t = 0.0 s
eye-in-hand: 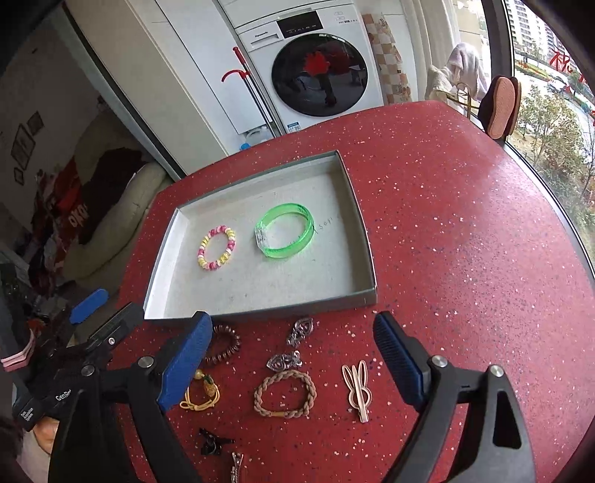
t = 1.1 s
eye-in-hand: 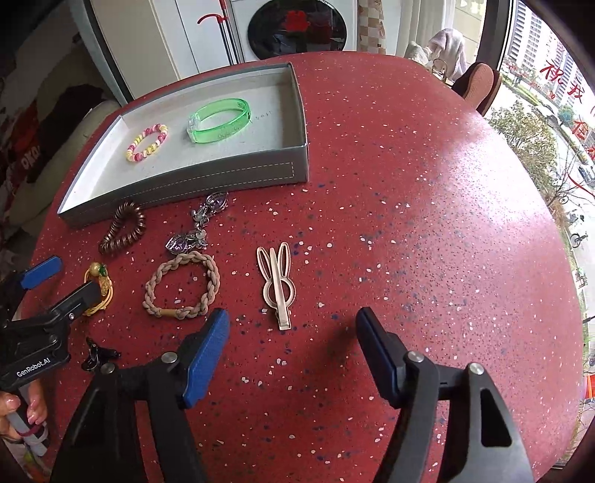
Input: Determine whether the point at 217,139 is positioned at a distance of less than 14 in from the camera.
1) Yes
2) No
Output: 1) Yes
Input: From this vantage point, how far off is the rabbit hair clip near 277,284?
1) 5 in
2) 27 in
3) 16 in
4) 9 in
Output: 1) 5 in
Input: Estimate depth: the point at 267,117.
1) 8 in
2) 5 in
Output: 1) 8 in
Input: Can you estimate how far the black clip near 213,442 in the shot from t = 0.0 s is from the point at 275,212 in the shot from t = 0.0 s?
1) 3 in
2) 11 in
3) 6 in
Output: 2) 11 in
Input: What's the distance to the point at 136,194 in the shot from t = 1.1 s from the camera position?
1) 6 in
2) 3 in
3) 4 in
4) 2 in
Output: 1) 6 in
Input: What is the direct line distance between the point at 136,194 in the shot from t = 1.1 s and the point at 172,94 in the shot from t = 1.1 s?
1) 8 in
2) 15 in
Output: 1) 8 in
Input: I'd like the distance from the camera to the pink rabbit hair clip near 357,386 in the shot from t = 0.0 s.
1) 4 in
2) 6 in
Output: 2) 6 in
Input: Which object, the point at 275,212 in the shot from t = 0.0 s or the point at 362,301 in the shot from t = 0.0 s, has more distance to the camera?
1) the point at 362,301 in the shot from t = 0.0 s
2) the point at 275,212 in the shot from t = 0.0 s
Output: 2) the point at 275,212 in the shot from t = 0.0 s
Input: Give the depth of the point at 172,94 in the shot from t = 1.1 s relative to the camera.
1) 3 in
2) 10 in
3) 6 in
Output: 2) 10 in
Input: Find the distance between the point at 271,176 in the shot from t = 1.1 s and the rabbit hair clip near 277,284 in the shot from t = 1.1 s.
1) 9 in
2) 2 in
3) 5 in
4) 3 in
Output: 4) 3 in
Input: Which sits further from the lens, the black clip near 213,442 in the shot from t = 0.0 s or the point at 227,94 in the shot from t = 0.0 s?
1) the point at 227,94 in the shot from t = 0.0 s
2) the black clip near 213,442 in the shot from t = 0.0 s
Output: 1) the point at 227,94 in the shot from t = 0.0 s
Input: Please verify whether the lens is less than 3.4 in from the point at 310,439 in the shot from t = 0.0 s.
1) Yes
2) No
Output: 2) No
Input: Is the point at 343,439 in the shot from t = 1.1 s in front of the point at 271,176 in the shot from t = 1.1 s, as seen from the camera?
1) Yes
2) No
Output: 1) Yes
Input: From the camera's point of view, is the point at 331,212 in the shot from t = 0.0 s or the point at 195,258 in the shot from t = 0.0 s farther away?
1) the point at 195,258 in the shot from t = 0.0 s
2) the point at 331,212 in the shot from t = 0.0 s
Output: 1) the point at 195,258 in the shot from t = 0.0 s
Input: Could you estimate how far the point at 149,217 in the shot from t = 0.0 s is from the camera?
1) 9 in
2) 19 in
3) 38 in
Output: 2) 19 in
